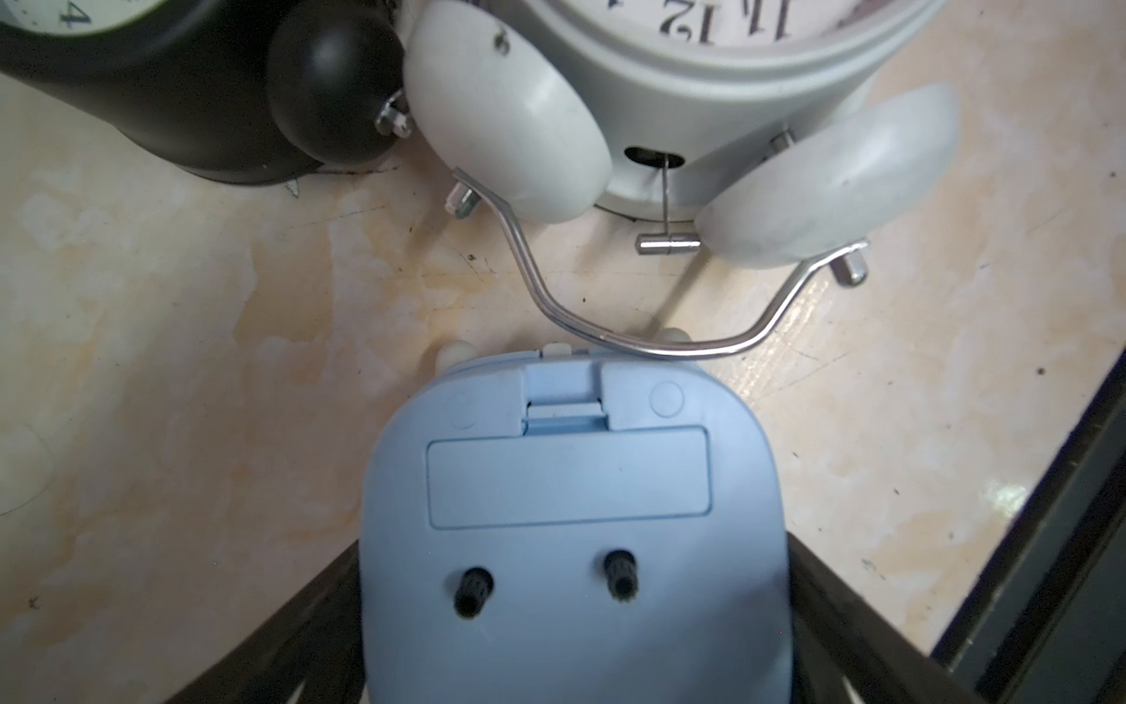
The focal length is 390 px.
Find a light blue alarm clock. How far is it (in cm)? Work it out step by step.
Location: (573, 518)
Edge pixels: (362, 522), (783, 525)
Size in the image = √((783 - 362)² + (525 - 522)²) = 421 px
Real size ≈ 8.6 cm
Distance from the camera = focal length · real size / size in the image = 390 · 8.6 / 421 = 8.0 cm
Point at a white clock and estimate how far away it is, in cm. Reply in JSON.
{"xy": [701, 104], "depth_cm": 8.0}
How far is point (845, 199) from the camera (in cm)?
7.5
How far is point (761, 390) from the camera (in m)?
0.12
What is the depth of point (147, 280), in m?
0.12
